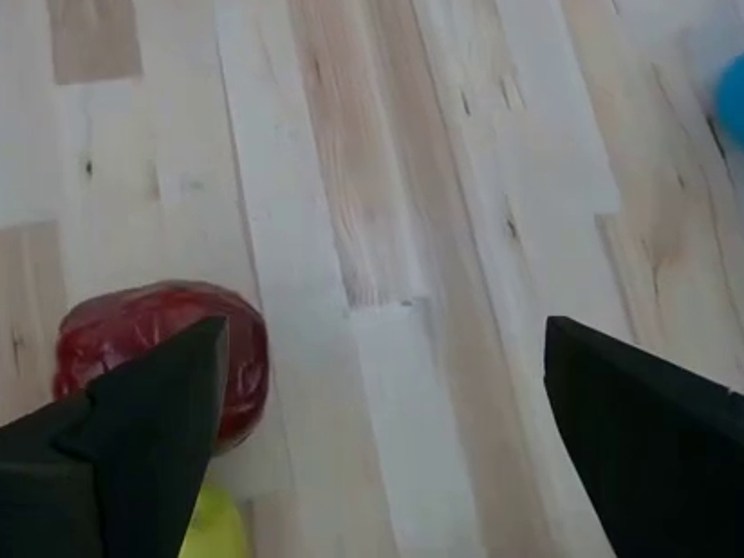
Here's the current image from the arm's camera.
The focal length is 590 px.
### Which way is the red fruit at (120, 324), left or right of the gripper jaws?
Left.

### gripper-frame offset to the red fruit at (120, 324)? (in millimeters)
95 millimetres left, 57 millimetres down and 109 millimetres forward.

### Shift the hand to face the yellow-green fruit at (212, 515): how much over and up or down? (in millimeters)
59 millimetres left and 130 millimetres down.

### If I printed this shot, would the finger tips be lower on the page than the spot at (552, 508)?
No.

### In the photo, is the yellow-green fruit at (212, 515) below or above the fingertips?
Below.

